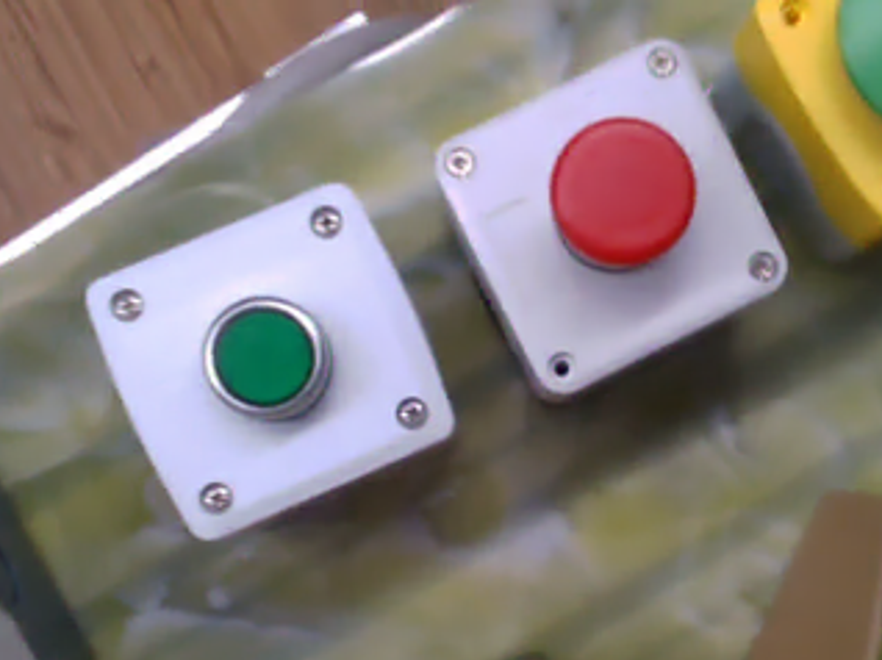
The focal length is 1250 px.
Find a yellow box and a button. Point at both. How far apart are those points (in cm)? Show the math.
Yellow box: at (858, 151), depth ≈ 32.4 cm
Button: at (622, 176), depth ≈ 29.0 cm
Difference in the image plane ≈ 6.4 cm
Depth difference = 32.4 - 29.0 = 3.4 cm
Straight-line distance = √(difference in the image plane² + depth difference²) = √(6.4² + 3.4²) = 7.2 cm
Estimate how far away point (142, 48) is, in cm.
123.0
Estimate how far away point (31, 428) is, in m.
0.38
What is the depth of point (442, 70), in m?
0.39
